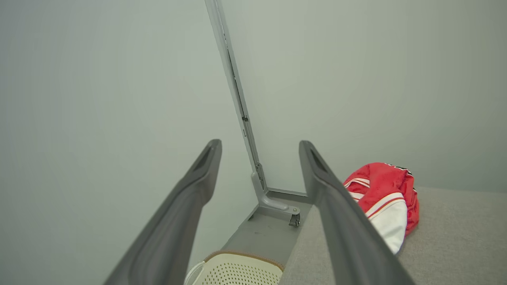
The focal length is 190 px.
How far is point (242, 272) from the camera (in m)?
0.639
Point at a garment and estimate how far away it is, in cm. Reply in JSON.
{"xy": [385, 189], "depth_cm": 34.7}
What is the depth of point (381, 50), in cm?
59.5
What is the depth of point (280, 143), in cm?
92.3
